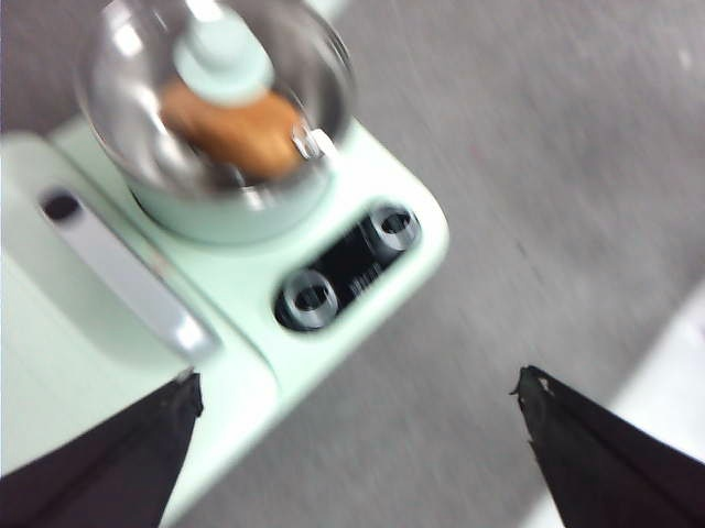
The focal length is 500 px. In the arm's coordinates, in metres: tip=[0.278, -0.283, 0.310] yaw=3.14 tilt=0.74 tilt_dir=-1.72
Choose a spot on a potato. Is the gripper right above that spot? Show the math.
Potato: pixel (234, 130)
Going straight down, the gripper lands at: (314, 436)
Gap right in the picture: about -0.058 m
Gap up in the picture: about 0.165 m
Picture right, in the arm's axes = (cos(yaw), sin(yaw)) = (cos(3.14), sin(3.14)) = (-1.000, 0.002)
Picture up, in the arm's axes = (-sin(yaw), cos(yaw)) = (-0.002, -1.000)
Move = gap right * picture right + gap up * picture up = -0.058 * (-1.000, 0.002) + 0.165 * (-0.002, -1.000) = (0.058, -0.165) m
Target = tip + move = (0.278, -0.283) + (0.058, -0.165) = (0.336, -0.448) m
Distance to move = sqrt(0.058^2 + (-0.165)^2) = 0.175 m
Lined up (within 0.02 m)? 0.175 >= 0.02, so no
